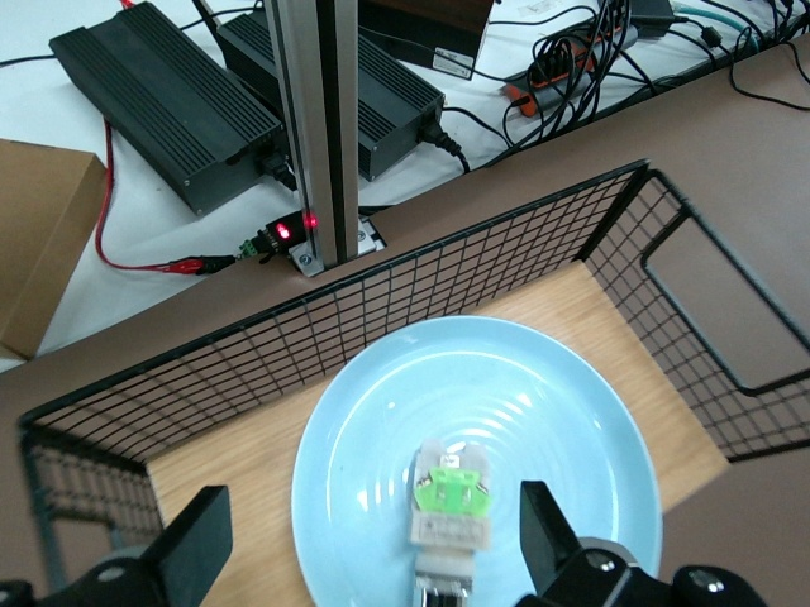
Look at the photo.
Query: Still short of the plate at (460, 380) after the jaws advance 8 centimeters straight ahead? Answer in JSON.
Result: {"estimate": true}
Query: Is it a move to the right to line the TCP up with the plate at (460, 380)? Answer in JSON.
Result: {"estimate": true}
